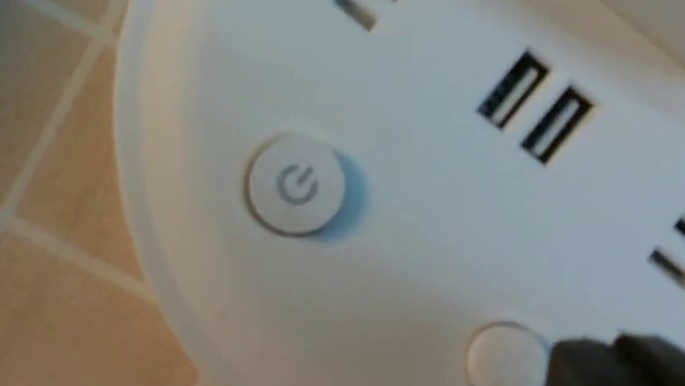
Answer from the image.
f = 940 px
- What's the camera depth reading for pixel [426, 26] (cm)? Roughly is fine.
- 15 cm.
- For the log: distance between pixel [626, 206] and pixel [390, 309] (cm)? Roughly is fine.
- 4 cm.
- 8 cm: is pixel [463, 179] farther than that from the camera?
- Yes.
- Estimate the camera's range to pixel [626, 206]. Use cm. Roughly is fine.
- 15 cm.
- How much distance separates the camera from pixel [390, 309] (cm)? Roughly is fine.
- 14 cm.
